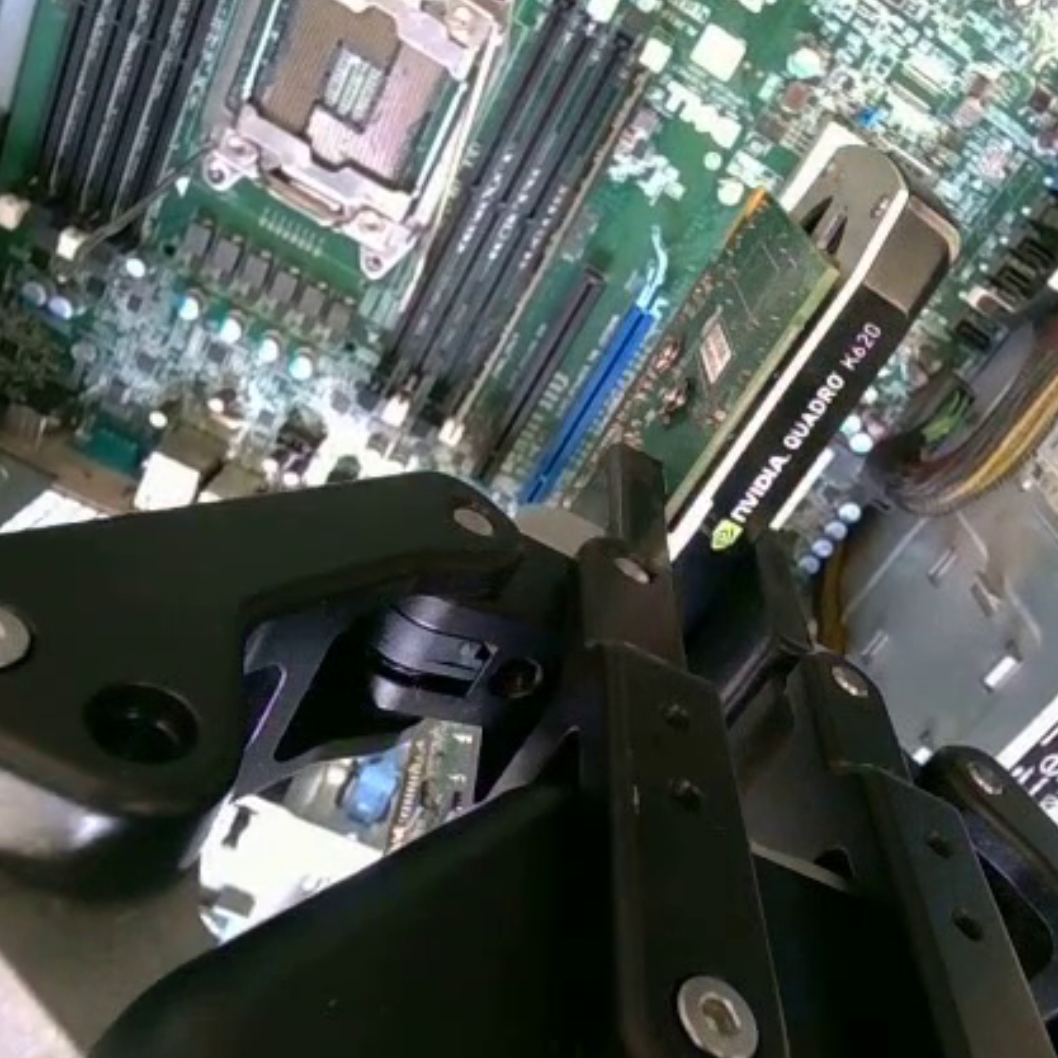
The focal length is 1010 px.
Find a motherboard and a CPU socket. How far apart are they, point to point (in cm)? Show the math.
Motherboard: at (331, 219), depth: about 33.1 cm
CPU socket: at (359, 97), depth: about 31.6 cm
Offset across the image: about 3.6 cm
Depth offset = 33.1 - 31.6 = 1.5 cm
Total distance = sqrt(offset across the image^2 + depth offset^2) = sqrt(3.6^2 + 1.5^2) = 3.9 cm
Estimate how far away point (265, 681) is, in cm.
9.3
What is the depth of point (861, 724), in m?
0.117
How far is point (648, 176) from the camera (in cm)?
33.2
